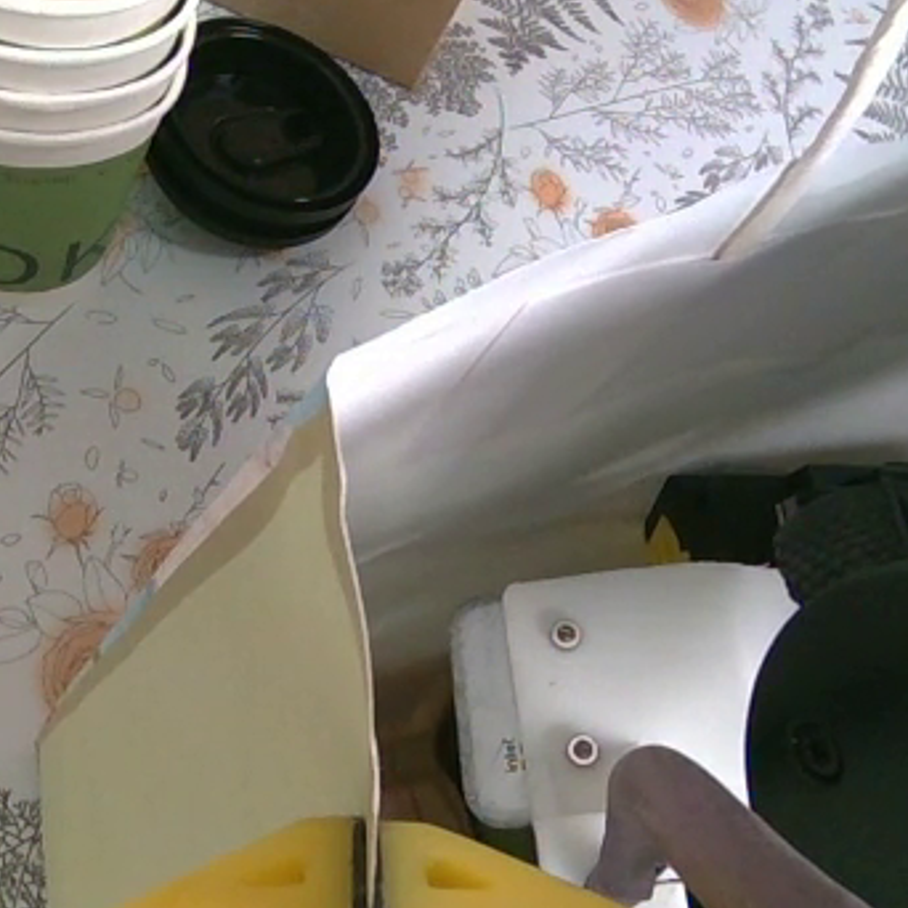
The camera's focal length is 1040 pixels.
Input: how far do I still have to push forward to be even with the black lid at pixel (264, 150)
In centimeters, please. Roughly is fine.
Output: approx. 35 centimeters
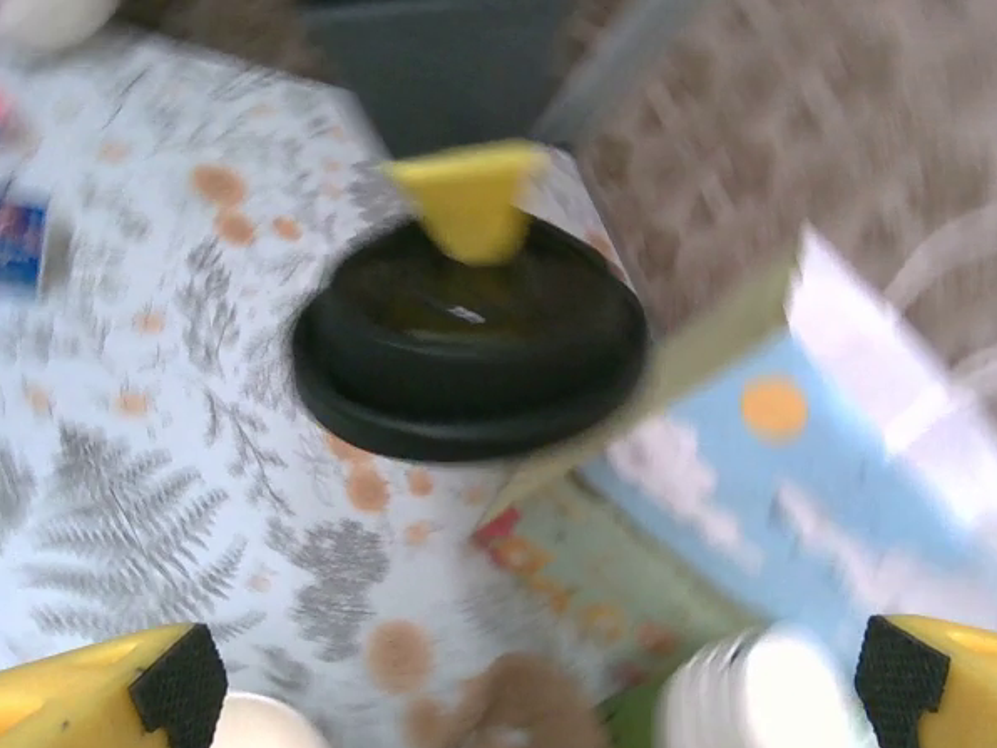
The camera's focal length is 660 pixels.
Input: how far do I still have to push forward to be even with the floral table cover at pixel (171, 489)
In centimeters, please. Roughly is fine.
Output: approx. 24 centimeters
